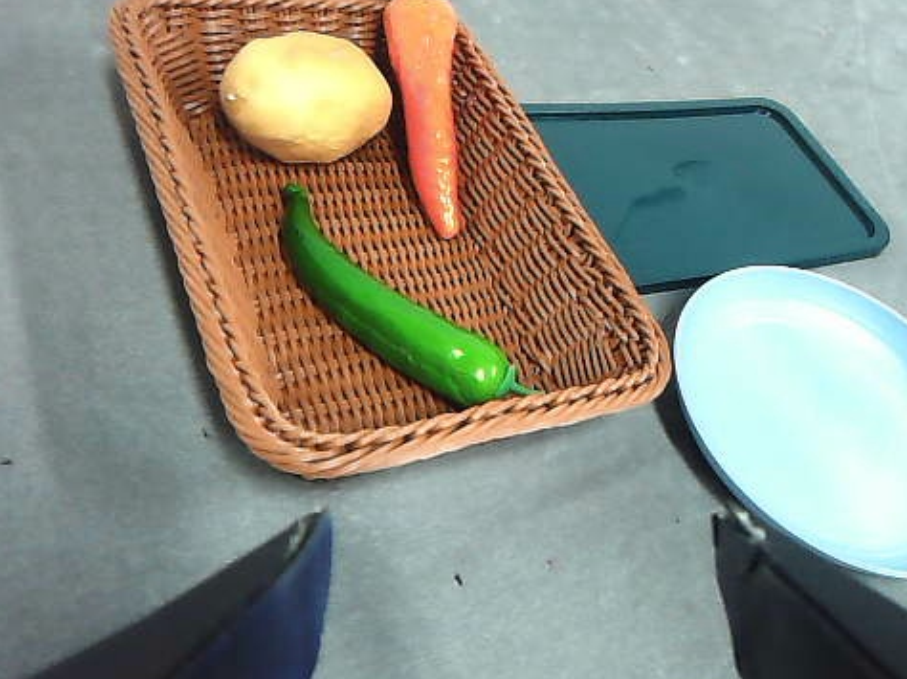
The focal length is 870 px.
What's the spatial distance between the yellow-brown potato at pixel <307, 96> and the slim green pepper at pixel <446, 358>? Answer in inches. 6.0 in
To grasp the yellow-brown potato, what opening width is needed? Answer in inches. 3.3 in
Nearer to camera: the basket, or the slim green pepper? the slim green pepper
